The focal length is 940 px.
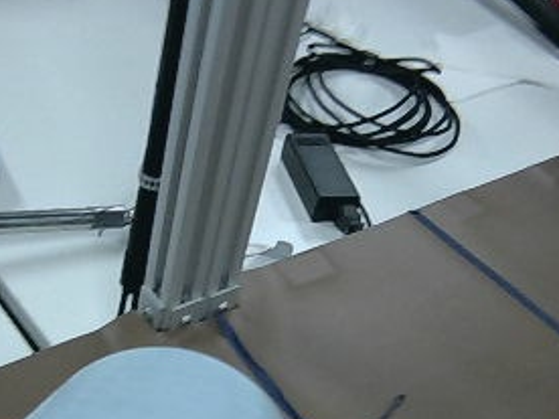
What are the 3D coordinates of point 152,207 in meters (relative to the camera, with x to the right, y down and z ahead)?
(-0.080, -0.001, 0.592)

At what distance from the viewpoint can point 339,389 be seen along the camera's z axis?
0.628 metres

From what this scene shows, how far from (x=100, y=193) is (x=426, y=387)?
37.2 centimetres

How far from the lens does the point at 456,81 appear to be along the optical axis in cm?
118.0

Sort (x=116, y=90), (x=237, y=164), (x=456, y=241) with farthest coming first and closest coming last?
(x=116, y=90) → (x=456, y=241) → (x=237, y=164)

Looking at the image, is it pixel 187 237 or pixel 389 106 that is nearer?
pixel 187 237

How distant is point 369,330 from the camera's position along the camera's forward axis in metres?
0.681

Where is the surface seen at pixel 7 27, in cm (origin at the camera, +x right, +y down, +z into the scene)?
(-30.2, -20.0, 106.3)

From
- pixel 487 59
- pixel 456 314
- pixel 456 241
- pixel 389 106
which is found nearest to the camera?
pixel 456 314

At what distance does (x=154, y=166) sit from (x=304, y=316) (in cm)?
17.2

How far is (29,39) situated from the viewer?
41.48 inches

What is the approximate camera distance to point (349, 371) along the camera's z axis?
0.644m

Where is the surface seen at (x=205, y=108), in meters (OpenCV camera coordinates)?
(-0.041, -0.055, 0.525)

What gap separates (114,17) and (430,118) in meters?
0.387

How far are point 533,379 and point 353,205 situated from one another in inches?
10.97

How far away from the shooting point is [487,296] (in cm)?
74.2

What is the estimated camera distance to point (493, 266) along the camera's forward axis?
30.54 inches

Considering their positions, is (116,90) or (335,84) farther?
(335,84)

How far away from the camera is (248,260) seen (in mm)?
820

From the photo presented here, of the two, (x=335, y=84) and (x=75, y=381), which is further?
(x=335, y=84)

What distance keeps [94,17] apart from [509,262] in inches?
23.25

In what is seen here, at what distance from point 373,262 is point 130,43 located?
482mm

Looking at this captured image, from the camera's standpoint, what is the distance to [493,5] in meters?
1.385
